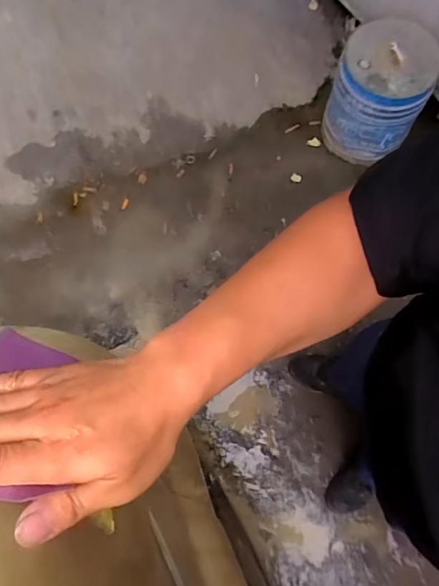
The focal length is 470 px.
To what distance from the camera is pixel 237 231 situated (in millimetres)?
1548

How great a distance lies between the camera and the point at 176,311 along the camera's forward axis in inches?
58.42

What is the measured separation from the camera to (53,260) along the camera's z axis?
1529mm

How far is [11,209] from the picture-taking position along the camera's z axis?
1.552m

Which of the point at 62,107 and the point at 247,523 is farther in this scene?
the point at 62,107

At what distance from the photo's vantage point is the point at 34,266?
152.0 centimetres

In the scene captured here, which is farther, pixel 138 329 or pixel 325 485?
pixel 138 329

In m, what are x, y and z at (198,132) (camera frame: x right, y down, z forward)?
(-0.070, -0.548, 1.599)

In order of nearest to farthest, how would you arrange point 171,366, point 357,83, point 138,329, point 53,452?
point 53,452
point 171,366
point 357,83
point 138,329

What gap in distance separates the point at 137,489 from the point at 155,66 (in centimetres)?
150.1

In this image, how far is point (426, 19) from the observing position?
1230 mm

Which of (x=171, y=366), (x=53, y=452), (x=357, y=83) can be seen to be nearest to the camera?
(x=53, y=452)

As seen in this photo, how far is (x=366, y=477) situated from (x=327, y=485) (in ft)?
0.355

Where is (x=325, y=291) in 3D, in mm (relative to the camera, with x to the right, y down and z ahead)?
(77, -1, 339)

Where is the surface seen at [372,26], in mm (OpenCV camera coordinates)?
(424, -741, 1288)

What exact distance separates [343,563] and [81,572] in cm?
116.0

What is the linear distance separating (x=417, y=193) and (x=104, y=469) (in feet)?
0.850

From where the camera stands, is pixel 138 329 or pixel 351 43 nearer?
pixel 351 43

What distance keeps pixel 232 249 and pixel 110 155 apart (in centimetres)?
52.6

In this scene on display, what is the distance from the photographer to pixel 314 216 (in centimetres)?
35.5

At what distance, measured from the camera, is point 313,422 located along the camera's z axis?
4.371 feet

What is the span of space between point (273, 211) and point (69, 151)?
72.1 centimetres

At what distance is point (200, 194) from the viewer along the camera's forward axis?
62.75 inches
